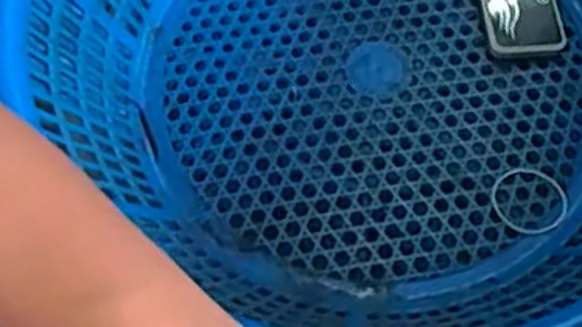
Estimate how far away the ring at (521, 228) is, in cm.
68.2
